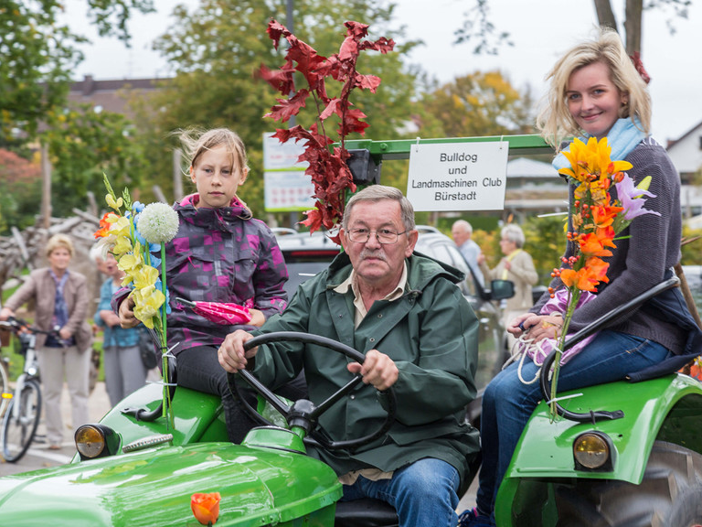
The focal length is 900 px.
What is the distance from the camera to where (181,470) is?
103 inches

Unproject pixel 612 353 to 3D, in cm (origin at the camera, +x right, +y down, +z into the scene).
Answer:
(99, 34, 340)

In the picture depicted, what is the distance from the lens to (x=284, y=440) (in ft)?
9.92

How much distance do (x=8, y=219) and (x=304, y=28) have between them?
27.2 metres

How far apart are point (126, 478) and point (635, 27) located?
8.49 m

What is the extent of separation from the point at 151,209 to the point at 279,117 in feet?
3.02

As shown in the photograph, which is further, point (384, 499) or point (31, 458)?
point (31, 458)

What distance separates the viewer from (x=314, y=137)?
4184 mm

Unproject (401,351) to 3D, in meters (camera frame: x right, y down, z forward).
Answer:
(0.19, 0.33, 3.42)

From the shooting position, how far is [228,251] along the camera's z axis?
4.32 metres

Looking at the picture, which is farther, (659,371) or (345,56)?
(345,56)

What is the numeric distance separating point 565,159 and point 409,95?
21.4m

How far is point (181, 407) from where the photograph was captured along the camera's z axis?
12.7 feet

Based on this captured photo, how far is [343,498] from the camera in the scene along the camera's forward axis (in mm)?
3377

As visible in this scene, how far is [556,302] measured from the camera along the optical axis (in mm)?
3682

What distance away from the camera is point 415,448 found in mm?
3262

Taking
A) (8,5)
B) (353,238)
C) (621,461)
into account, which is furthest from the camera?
(8,5)

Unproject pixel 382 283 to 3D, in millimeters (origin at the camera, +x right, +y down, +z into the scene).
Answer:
(124, 78, 3553)

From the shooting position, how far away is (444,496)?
308cm

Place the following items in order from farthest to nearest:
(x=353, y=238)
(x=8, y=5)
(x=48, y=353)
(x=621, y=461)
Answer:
1. (x=8, y=5)
2. (x=48, y=353)
3. (x=353, y=238)
4. (x=621, y=461)

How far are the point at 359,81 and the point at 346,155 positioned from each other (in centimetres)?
39

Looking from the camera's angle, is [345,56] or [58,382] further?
[58,382]

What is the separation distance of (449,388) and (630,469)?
0.67 metres
